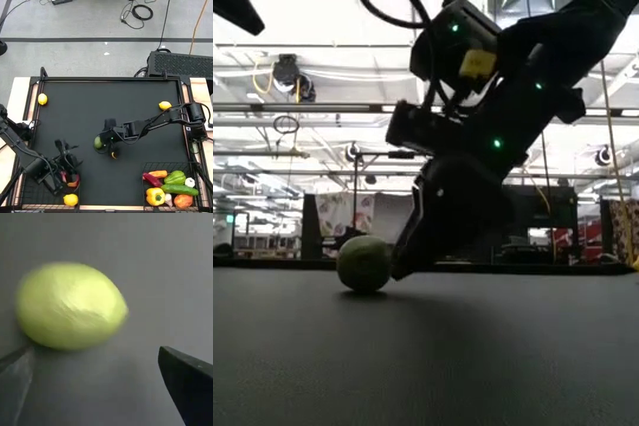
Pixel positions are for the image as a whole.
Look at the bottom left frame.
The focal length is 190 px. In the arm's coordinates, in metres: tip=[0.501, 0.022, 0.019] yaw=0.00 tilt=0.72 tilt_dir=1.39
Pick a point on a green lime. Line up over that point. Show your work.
Green lime: at (70, 304)
Going straight down, the gripper lands at: (92, 358)
Offset right in the image: about -0.020 m
Offset up in the image: about 0.018 m
Image right, in the arm's axes = (cos(yaw), sin(yaw)) = (cos(0.00), sin(0.00)) = (1.000, 0.000)
Image up, in the arm's axes = (-sin(yaw), cos(yaw)) = (0.000, 1.000)
Move = offset right * image right + offset up * image up = -0.020 * (1.000, 0.000) + 0.018 * (0.000, 1.000) = (-0.020, 0.018) m
Target = tip + move = (0.501, 0.022) + (-0.020, 0.018) = (0.481, 0.040) m
Distance to move = sqrt((-0.020)^2 + 0.018^2) = 0.027 m
Lined up before moving (within 0.02 m)? 0.027 >= 0.02, so no
